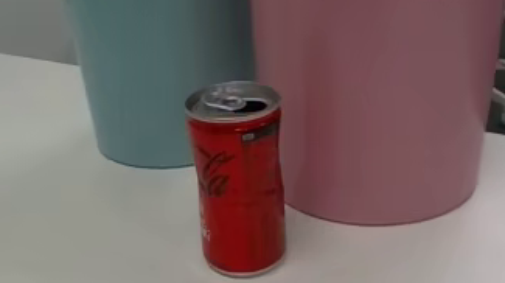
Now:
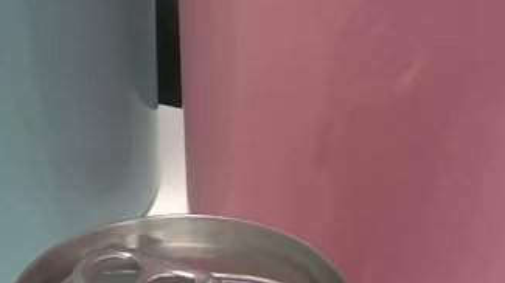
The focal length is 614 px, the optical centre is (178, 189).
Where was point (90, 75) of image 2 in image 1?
[221, 61]
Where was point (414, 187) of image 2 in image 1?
[318, 78]
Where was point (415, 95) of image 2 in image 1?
[311, 43]
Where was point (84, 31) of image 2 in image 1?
[219, 40]
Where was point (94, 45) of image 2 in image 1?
[223, 47]
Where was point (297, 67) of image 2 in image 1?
[279, 38]
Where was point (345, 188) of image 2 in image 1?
[298, 82]
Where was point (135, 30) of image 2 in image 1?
[245, 42]
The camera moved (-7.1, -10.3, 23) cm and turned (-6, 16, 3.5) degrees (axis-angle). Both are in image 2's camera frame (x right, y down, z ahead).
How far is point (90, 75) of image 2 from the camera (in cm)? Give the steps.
Same point in image 1: (221, 61)
Lens distortion: small
Corrected for the turn = (221, 61) rotated by (6, -16, -3.5) degrees = (36, -9)
Disparity in y = -9 − 75 = -84 px
Pixels from centre = -9 − 189 = -198 px
Depth = (focal length × move down − pixels from centre × move ahead) / disparity = (614 × (-10.3) − (-198) × 23) / (-84) = (-6324.2 − (-4554)) / (-84) = -1770.2 / (-84) = 21.1 cm
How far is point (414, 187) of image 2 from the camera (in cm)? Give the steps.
Same point in image 1: (318, 78)
Lens distortion: small
Corrected for the turn = (318, 78) rotated by (6, -16, -3.5) degrees = (136, 10)
Disparity in x = 136 − 414 = -278 px
Pixels from centre = 136 − 178 = -42 px
Depth = (focal length × move right − pixels from centre × move ahead) / disparity = (614 × (-7.1) − (-42) × 23) / (-278) = (-4359.4 − (-966)) / (-278) = -3393.4 / (-278) = 12.2 cm
